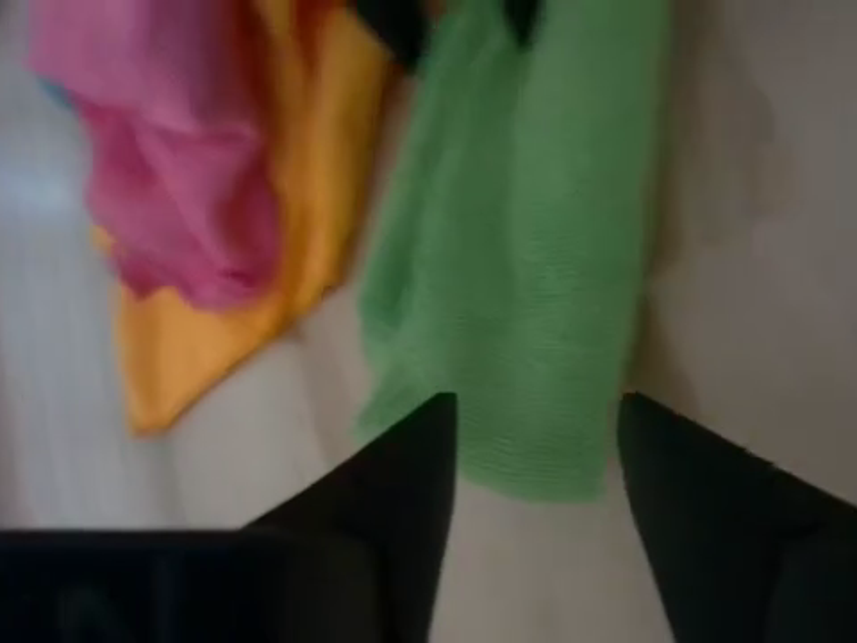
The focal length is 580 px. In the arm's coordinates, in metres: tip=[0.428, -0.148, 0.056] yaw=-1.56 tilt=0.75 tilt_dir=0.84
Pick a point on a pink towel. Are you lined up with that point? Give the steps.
Pink towel: at (141, 59)
Where the gripper would land if it went straight down: (653, 419)
Gap right in the image ≈ -0.138 m
Gap up in the image ≈ 0.115 m
Image right, in the arm's axes = (cos(yaw), sin(yaw)) = (cos(-1.56), sin(-1.56)) = (0.011, -1.000)
Image up, in the arm's axes = (-sin(yaw), cos(yaw)) = (1.000, 0.011)
Move = gap right * image right + gap up * image up = -0.138 * (0.011, -1.000) + 0.115 * (1.000, 0.011) = (0.113, 0.139) m
Goal = tip + move = (0.428, -0.148) + (0.113, 0.139) = (0.541, -0.009) m
Distance to move = sqrt(0.113^2 + 0.139^2) = 0.179 m
Lined up (within 0.02 m)? 0.179 >= 0.02, so no
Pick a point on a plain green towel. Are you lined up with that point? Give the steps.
Plain green towel: at (499, 304)
Where the gripper would land if it went straight down: (653, 419)
Gap right in the image ≈ -0.026 m
Gap up in the image ≈ 0.029 m
Image right, in the arm's axes = (cos(yaw), sin(yaw)) = (cos(-1.56), sin(-1.56)) = (0.011, -1.000)
Image up, in the arm's axes = (-sin(yaw), cos(yaw)) = (1.000, 0.011)
Move = gap right * image right + gap up * image up = -0.026 * (0.011, -1.000) + 0.029 * (1.000, 0.011) = (0.029, 0.026) m
Goal = tip + move = (0.428, -0.148) + (0.029, 0.026) = (0.457, -0.122) m
Distance to move = sqrt(0.029^2 + 0.026^2) = 0.039 m
Lined up (within 0.02 m)? 0.039 >= 0.02, so no
